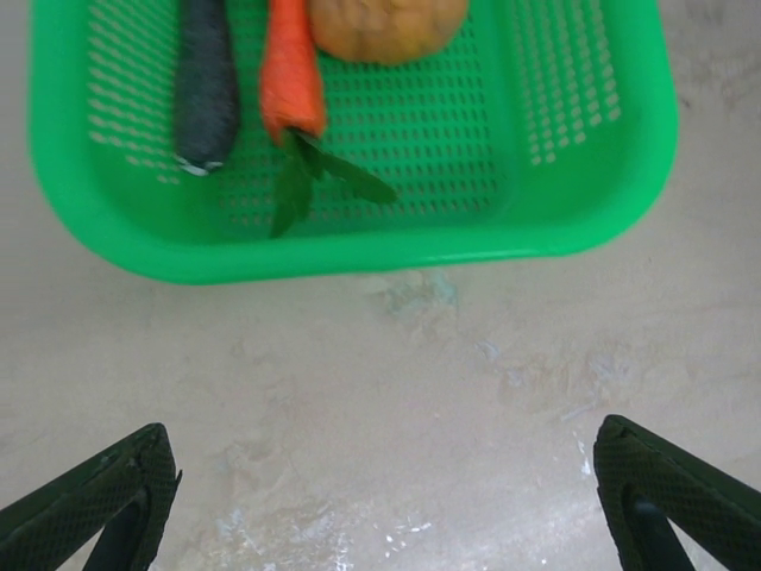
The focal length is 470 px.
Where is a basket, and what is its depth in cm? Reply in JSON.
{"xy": [524, 142], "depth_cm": 28.1}
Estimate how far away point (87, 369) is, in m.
0.25
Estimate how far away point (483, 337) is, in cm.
27.4
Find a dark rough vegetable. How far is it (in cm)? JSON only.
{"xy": [207, 95], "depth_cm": 24.1}
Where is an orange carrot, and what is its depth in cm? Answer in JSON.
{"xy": [291, 104], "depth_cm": 24.6}
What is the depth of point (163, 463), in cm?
8.9
